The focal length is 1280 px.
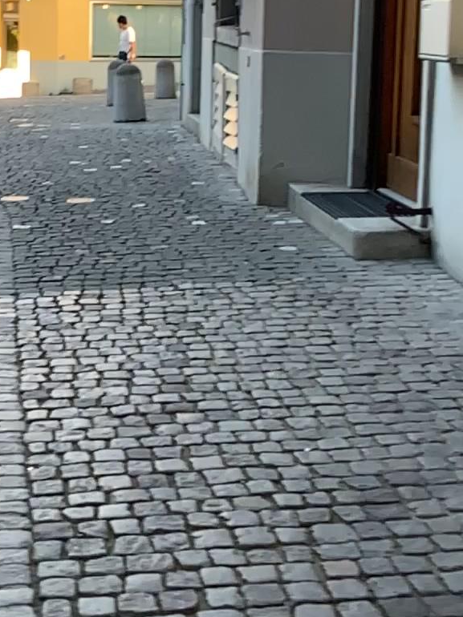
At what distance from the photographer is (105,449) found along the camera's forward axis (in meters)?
3.78

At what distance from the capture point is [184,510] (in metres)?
3.35

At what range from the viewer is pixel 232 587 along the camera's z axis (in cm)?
293

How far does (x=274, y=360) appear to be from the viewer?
4.71 meters

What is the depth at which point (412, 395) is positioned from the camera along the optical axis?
4.28 metres

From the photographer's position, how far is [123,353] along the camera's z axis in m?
4.79
